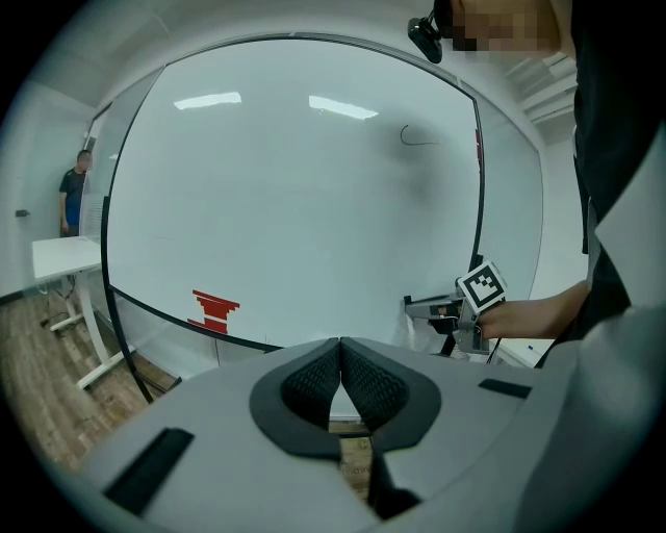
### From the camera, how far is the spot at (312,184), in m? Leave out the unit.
0.290

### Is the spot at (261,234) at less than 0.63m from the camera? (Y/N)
Y.

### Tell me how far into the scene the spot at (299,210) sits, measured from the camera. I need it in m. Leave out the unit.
0.297

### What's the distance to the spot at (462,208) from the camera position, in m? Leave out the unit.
0.329

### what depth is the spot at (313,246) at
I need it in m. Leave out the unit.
0.311

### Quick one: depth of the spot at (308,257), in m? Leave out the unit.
0.314

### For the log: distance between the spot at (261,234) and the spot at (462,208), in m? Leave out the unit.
0.488

